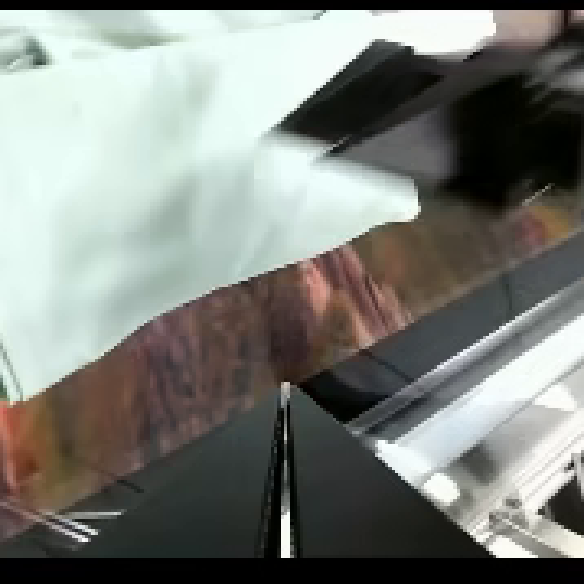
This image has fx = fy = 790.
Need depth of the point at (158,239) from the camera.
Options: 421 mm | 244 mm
421 mm
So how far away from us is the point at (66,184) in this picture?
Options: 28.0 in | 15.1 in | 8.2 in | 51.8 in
15.1 in
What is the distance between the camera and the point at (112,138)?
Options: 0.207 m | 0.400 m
0.400 m
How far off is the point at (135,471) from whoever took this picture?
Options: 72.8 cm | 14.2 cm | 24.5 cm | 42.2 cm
42.2 cm
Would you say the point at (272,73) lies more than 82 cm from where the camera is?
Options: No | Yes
No
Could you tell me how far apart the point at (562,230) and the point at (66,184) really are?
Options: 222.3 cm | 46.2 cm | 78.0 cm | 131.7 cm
46.2 cm
